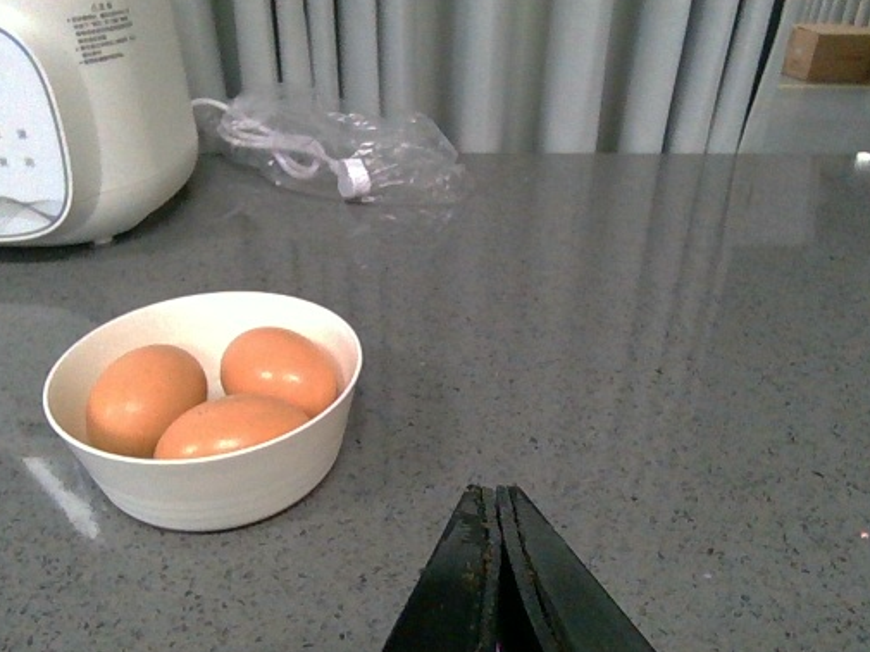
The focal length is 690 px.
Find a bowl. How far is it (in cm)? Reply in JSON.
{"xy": [226, 490], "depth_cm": 22.8}
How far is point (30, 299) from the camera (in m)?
0.41
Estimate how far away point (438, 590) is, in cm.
7.6
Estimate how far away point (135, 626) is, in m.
0.22
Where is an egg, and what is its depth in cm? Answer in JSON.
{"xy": [273, 361], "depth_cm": 27.7}
